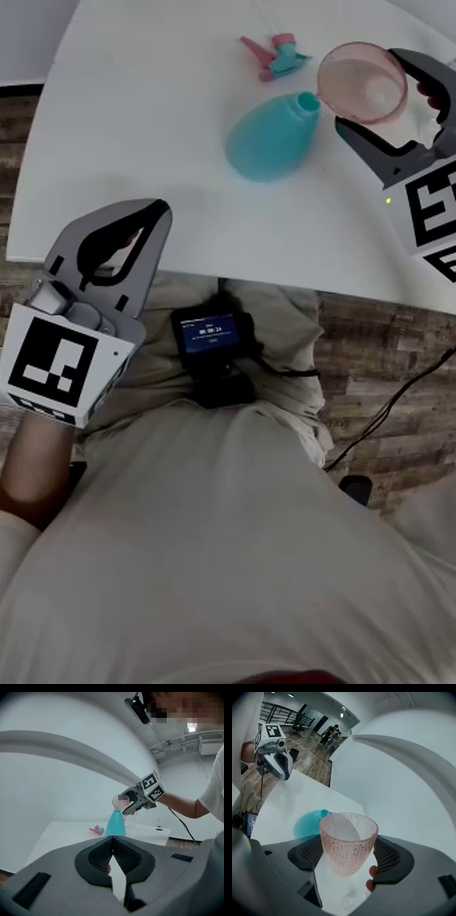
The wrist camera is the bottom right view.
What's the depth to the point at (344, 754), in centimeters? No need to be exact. Its depth is about 194 centimeters.
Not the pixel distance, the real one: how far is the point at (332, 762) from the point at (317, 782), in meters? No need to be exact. roughly 2.98 meters
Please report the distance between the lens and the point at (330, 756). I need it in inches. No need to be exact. The camera is 124 inches from the point at (330, 756).
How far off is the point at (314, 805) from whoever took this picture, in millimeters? 284 millimeters, roughly.
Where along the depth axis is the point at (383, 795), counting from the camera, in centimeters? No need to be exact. About 55 centimeters.
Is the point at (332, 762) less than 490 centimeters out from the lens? Yep.
